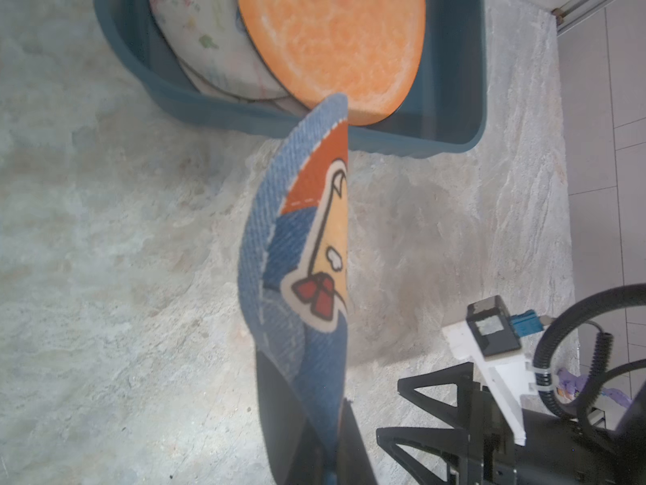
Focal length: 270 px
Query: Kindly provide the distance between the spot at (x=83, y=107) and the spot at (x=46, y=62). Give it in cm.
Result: About 3.4 cm apart.
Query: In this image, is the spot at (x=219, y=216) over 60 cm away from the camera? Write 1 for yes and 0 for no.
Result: 0
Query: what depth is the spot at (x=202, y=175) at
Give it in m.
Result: It's about 0.248 m away.
